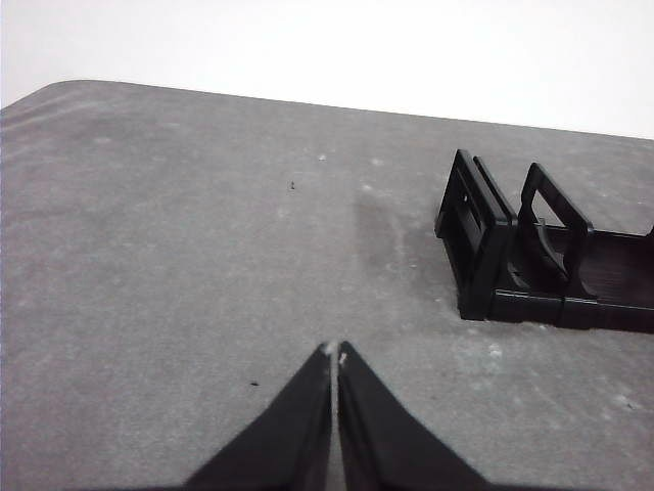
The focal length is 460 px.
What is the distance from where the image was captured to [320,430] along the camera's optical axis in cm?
9.4

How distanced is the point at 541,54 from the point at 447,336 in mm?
548

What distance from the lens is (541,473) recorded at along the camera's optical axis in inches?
9.06

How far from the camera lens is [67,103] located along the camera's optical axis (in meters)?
0.595

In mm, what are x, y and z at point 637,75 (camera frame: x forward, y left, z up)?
(690, -448, 253)

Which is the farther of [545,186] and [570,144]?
[570,144]

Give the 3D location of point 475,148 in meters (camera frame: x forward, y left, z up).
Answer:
(0.619, -0.187, 0.129)

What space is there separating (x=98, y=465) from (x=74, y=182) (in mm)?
296

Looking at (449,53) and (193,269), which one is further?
(449,53)

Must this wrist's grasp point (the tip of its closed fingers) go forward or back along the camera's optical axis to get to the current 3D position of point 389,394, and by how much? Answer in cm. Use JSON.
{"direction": "back", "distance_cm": 3.1}

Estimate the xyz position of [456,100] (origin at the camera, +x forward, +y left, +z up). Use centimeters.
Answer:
(71.1, -18.5, 22.2)

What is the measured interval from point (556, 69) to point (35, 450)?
29.57 inches

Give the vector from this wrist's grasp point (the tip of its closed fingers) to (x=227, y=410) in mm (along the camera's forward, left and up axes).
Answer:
(117, 56, -55)

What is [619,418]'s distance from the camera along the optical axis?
0.264 meters

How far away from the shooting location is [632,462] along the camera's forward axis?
241mm

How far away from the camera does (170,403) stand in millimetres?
241

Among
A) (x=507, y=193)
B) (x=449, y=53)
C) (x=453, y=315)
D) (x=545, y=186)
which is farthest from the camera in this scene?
(x=449, y=53)

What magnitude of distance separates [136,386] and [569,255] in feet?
0.937

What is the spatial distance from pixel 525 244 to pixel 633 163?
1.213ft

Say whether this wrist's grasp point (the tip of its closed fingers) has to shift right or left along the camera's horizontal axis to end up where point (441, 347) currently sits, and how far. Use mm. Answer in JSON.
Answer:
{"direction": "right", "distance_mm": 67}

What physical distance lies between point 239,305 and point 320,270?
0.232 ft

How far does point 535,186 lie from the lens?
373mm

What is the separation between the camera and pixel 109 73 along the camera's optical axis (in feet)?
2.260

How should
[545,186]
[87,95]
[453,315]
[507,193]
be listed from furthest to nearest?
[87,95], [507,193], [545,186], [453,315]

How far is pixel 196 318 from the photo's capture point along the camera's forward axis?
294mm

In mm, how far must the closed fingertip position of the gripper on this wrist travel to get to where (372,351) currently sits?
169

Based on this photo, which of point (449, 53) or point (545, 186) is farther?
point (449, 53)
